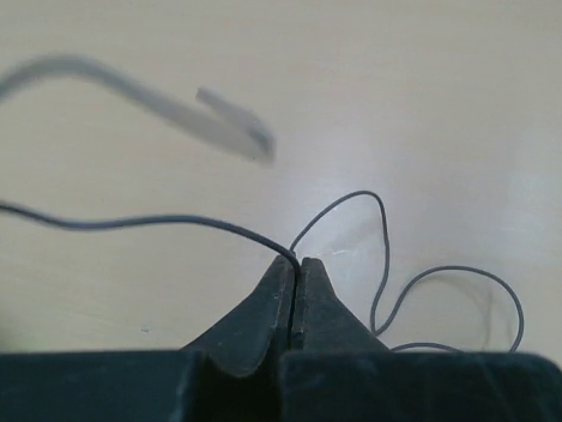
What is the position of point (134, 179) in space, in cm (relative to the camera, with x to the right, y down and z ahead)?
(-7.8, -1.7, 26.0)

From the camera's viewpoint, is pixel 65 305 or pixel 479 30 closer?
pixel 65 305

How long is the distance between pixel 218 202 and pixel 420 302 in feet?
0.372

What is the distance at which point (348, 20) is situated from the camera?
0.279m

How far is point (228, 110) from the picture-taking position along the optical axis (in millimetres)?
267

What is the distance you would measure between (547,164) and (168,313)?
0.674ft

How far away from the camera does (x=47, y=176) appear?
0.877 ft

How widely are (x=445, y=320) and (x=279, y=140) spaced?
12.6 centimetres

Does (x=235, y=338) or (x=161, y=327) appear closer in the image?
(x=235, y=338)

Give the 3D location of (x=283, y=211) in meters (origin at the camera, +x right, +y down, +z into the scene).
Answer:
(0.002, 0.000, 0.242)

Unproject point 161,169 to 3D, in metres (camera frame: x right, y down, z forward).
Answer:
(-0.064, -0.022, 0.260)

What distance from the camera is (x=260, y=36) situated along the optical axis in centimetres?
28.3

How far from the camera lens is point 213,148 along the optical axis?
26.0 centimetres

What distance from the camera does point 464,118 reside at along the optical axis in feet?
0.811

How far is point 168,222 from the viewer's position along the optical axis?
0.248 metres

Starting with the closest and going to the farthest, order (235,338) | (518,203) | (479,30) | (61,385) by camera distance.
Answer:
(61,385) → (235,338) → (518,203) → (479,30)

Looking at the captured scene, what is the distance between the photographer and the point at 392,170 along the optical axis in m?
0.242

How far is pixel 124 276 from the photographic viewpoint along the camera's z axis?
241 millimetres

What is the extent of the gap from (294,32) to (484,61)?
0.112 metres

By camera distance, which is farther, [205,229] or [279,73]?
[279,73]

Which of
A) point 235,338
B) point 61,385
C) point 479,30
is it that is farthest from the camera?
point 479,30

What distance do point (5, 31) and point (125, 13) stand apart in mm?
77

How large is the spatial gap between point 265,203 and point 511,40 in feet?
0.559
